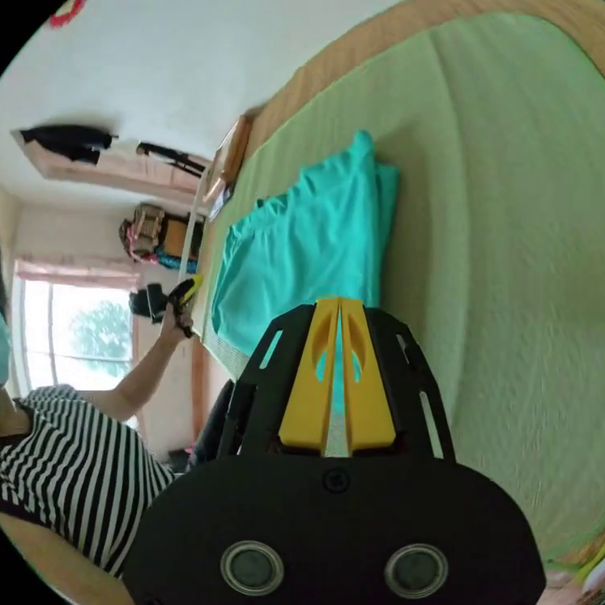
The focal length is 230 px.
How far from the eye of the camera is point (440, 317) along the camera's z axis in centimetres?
21.0

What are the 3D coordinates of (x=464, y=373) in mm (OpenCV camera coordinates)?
(158, 71, 180)

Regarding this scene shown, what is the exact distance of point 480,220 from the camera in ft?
0.577

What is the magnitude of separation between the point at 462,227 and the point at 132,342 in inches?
159.94

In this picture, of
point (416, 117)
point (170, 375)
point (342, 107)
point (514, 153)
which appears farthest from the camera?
point (170, 375)

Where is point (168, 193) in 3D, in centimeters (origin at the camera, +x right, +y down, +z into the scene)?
(-149.5, -117.7, 212.8)

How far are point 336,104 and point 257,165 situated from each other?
0.401 m

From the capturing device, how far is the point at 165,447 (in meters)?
3.275

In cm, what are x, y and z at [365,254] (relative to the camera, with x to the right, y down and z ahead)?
(7.5, -5.8, 26.3)

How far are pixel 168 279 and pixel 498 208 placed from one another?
12.431ft

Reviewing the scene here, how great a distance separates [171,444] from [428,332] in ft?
15.655

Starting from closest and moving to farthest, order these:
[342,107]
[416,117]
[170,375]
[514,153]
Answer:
[514,153]
[416,117]
[342,107]
[170,375]

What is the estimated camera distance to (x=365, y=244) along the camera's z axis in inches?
10.30

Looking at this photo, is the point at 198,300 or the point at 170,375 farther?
the point at 170,375

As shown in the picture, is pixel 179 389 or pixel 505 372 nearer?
pixel 505 372

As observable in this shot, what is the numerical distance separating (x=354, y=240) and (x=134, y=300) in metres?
3.664

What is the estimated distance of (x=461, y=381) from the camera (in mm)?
181

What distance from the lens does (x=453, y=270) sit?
0.656 feet

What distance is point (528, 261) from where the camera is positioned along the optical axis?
0.445 ft

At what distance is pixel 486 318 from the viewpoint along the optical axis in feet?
0.553

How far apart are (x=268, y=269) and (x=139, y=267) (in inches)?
133.83

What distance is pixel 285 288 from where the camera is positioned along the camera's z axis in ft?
1.429

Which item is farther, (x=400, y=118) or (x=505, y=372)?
(x=400, y=118)
